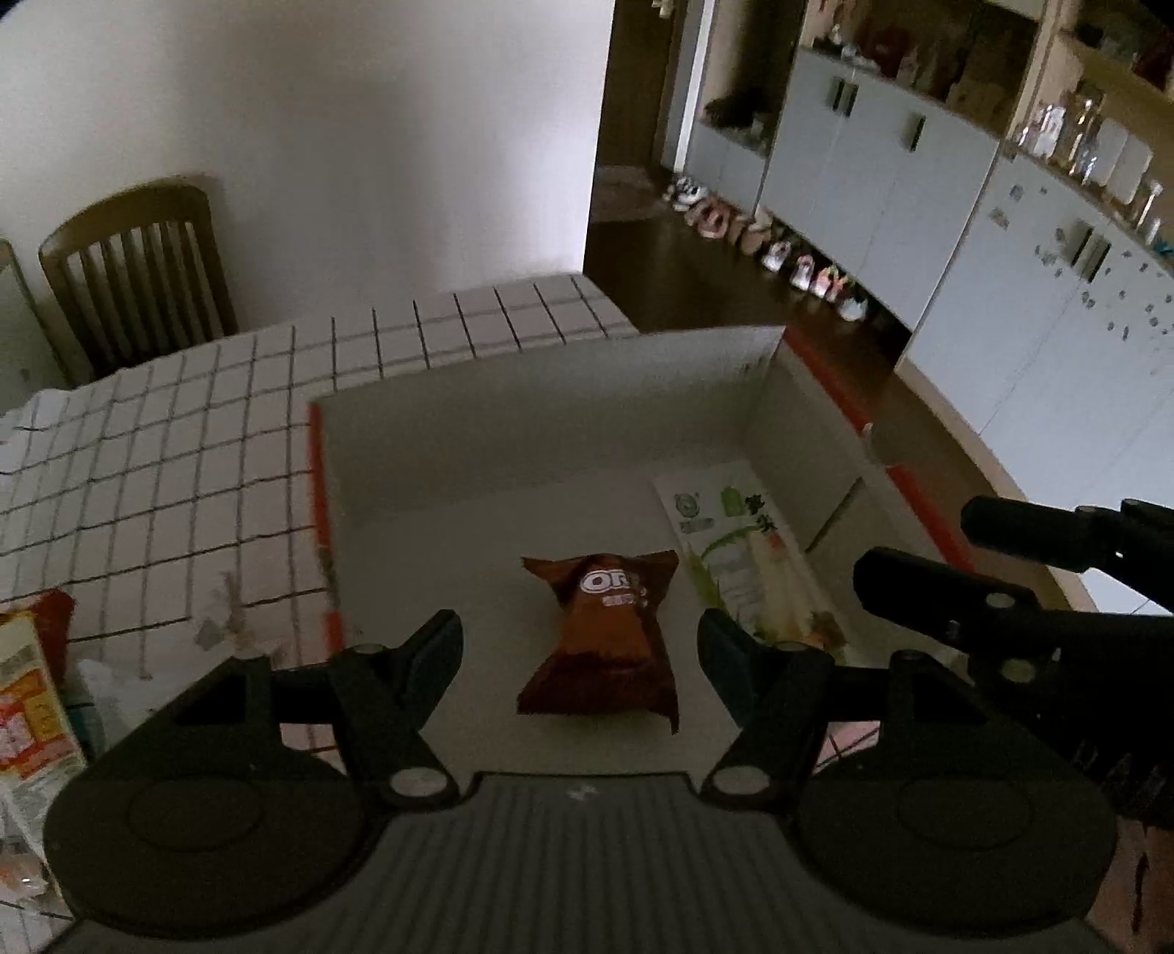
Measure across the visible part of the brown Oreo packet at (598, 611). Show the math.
Actual span ~ 7.7 cm
Opposite edges: (598, 554), (598, 715)
Apparent span = 715 - 554 = 161 px
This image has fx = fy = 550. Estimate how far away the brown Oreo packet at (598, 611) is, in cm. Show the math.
Distance = focal length * actual span / apparent span = 550 * 7.7 / 161 = 26.3 cm
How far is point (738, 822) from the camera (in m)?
0.052
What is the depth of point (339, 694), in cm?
8.0
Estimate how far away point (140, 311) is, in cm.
81.0
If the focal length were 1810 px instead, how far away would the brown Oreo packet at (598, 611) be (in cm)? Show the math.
Distance = focal length * actual span / apparent span = 1810 * 7.7 / 161 = 86.6 cm
